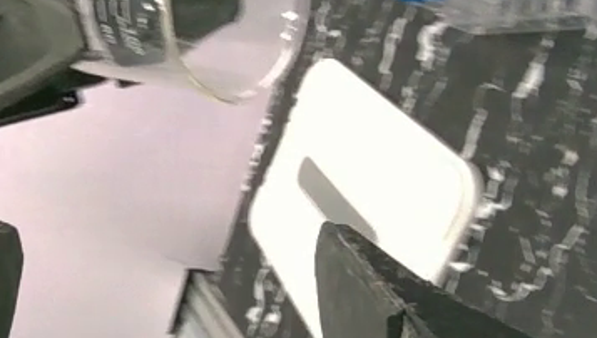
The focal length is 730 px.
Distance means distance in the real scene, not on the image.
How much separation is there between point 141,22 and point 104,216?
2.472 ft

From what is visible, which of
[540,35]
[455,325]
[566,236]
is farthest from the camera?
[540,35]

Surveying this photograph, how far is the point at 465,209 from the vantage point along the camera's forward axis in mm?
547

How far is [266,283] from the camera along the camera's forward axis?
793 millimetres

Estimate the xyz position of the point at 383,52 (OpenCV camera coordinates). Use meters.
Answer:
(0.077, -0.108, 0.688)

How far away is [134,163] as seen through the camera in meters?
0.89

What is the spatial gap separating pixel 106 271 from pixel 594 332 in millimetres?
629

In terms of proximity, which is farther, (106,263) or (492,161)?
(106,263)

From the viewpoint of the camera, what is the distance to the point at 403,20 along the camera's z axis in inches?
26.41

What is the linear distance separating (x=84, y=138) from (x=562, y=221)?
0.56m

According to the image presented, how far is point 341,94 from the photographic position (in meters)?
0.72

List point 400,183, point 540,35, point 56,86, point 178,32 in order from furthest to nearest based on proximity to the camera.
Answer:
1. point 400,183
2. point 540,35
3. point 56,86
4. point 178,32

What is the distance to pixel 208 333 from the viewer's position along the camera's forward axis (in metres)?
0.90

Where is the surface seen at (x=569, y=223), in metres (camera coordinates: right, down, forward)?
(0.166, 0.033, 0.477)

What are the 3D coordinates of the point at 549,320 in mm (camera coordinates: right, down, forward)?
(153, 94, 476)

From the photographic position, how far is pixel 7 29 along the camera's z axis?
0.655 ft

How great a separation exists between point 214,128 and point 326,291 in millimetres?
790

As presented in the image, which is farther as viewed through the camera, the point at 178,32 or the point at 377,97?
the point at 377,97

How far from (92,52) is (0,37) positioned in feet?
0.11

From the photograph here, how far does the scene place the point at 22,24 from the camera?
196mm

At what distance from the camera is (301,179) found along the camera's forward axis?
74.7 cm

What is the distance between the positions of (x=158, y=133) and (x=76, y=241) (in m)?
0.17

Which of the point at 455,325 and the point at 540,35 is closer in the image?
the point at 455,325
